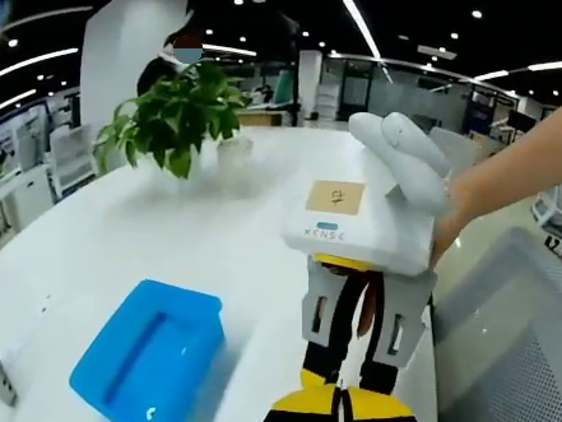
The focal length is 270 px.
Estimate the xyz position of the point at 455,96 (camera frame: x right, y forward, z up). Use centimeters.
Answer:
(346.5, 449.2, 264.6)

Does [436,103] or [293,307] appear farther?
[436,103]

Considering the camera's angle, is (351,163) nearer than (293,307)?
Yes

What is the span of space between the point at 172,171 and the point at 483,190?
2.008 ft

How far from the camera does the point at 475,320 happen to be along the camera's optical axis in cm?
22.5

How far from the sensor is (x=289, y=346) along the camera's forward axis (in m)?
0.271

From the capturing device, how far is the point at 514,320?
0.177 m

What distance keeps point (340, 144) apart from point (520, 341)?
1135 mm

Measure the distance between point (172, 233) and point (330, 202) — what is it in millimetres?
460

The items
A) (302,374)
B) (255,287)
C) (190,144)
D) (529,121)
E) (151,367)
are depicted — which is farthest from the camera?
(529,121)

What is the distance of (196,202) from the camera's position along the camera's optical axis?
636mm

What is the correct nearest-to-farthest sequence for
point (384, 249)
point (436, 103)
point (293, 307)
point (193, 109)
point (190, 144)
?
point (384, 249) → point (293, 307) → point (193, 109) → point (190, 144) → point (436, 103)

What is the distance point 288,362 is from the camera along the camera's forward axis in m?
0.251

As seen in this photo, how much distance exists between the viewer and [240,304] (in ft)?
1.095

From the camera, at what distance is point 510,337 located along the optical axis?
172mm

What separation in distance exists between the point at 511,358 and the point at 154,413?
0.329 m

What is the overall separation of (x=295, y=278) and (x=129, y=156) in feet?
1.757

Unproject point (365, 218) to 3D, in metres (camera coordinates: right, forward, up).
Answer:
(0.033, 0.103, -0.003)

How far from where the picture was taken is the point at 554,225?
1.247 metres

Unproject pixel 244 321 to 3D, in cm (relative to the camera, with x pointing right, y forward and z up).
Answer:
(-4.9, 30.6, -13.1)

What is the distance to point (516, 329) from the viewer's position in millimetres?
169

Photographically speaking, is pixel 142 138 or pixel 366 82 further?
pixel 366 82

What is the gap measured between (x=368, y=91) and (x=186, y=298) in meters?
5.819
